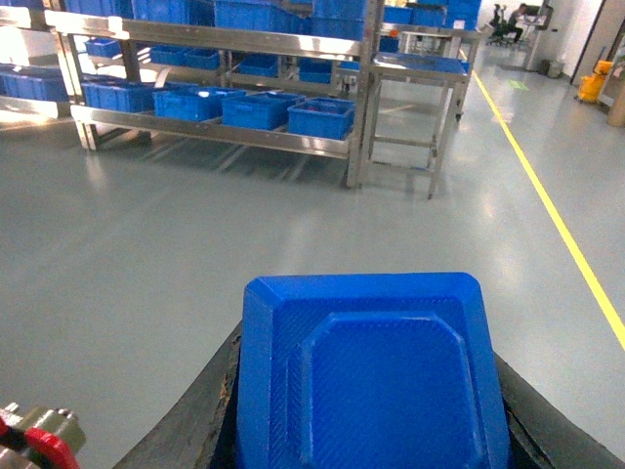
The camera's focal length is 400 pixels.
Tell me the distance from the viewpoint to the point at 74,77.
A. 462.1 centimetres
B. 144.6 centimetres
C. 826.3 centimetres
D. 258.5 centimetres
D
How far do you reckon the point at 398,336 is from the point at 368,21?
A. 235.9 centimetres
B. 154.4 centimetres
A
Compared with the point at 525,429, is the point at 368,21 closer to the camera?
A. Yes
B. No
B
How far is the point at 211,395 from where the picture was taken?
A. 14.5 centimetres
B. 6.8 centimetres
B
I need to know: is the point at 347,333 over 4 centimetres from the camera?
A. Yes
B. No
A
